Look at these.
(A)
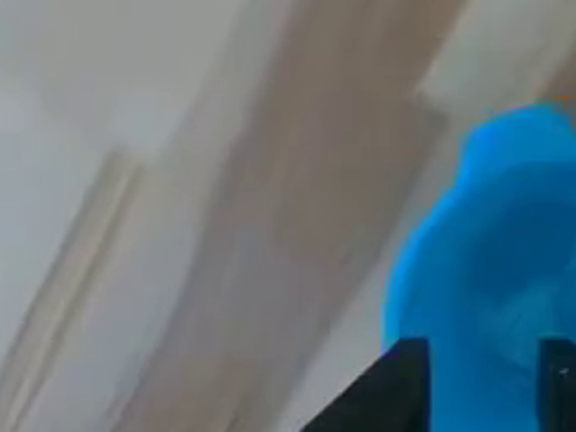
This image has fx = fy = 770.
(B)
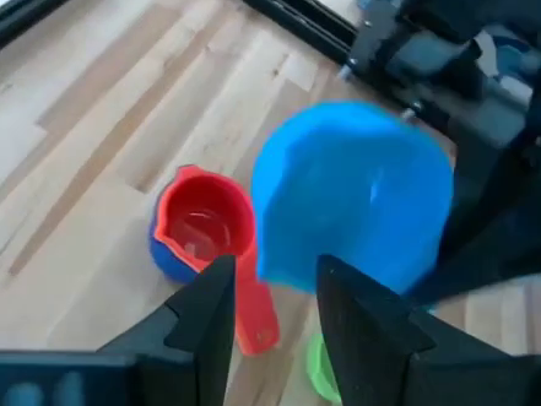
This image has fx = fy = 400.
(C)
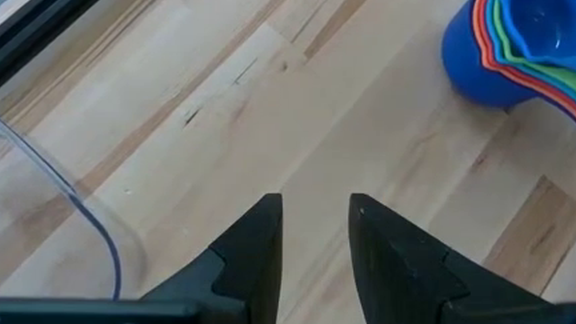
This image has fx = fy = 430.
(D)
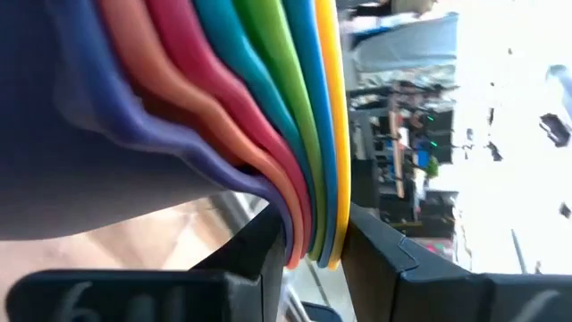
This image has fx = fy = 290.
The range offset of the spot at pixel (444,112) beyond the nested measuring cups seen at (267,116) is 3586 millimetres.
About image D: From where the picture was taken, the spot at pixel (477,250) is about 3797 millimetres away.
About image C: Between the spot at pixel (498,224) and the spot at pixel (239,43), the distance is 221 millimetres.
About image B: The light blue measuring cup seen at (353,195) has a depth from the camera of 143 millimetres.
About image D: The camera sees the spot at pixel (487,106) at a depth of 3547 millimetres.
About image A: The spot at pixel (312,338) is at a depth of 192 millimetres.
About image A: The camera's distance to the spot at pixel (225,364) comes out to 198 millimetres.
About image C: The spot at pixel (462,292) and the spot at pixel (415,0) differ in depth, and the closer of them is the spot at pixel (462,292).
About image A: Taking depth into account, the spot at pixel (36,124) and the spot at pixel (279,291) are 71 millimetres apart.
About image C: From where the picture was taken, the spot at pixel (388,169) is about 300 millimetres away.
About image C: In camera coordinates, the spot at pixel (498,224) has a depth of 302 millimetres.
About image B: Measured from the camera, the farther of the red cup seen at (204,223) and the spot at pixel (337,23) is the spot at pixel (337,23).
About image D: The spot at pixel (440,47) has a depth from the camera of 3565 millimetres.
